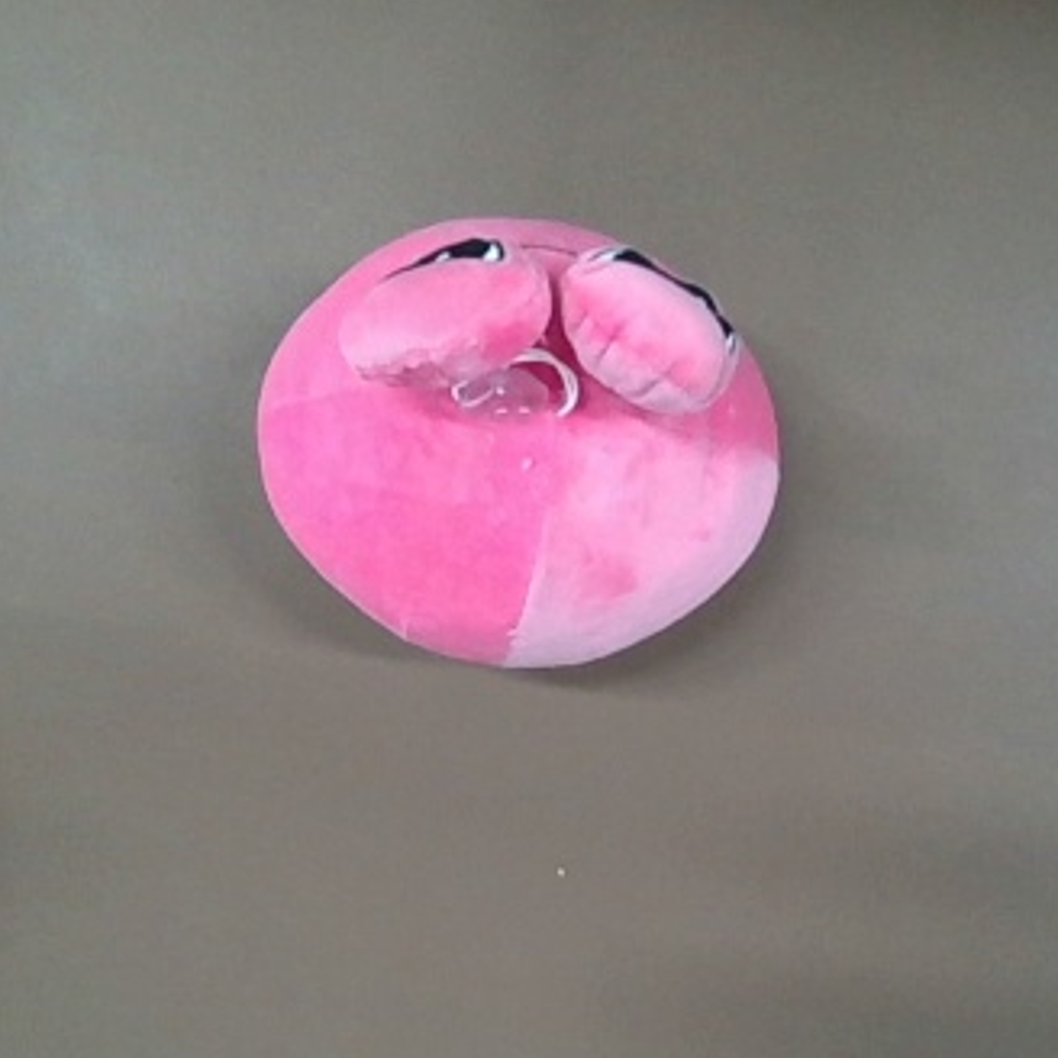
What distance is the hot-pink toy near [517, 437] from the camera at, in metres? 0.397
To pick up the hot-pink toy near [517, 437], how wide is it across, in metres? 0.168
